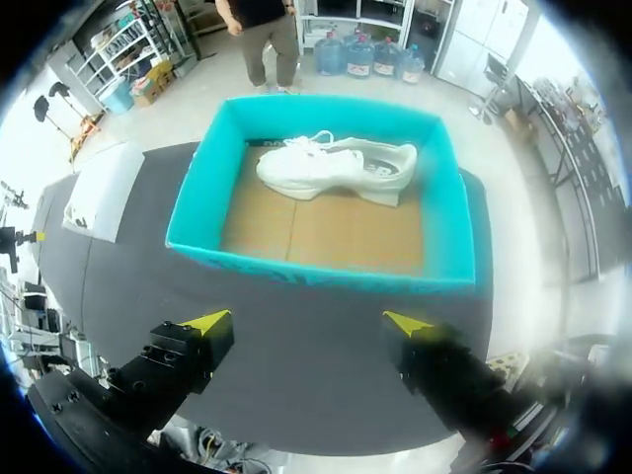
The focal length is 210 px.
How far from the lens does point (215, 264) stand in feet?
1.053

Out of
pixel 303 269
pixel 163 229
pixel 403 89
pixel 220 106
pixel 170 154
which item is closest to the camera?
pixel 303 269

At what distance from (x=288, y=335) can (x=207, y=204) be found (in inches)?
10.43

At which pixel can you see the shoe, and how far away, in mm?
[336, 167], 317 mm

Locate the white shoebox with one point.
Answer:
(103, 188)

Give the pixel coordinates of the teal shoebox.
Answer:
[316, 268]

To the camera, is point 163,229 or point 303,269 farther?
point 163,229

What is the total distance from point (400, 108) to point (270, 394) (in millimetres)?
563

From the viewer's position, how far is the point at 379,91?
150.8 centimetres

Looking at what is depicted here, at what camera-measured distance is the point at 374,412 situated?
28.4 centimetres

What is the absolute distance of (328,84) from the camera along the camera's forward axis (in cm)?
155.1

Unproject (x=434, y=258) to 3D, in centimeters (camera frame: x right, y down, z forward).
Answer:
(21.3, 3.1, 30.9)

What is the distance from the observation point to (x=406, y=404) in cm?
28.2

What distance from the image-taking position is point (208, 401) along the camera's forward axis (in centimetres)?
30.3

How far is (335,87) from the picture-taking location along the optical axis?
153.4cm

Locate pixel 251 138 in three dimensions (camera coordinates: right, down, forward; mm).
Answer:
(-131, -228, 420)

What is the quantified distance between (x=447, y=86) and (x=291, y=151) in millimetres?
2728

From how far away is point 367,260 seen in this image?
358mm

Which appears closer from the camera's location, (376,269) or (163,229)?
(376,269)

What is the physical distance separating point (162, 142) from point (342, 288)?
2.189 metres
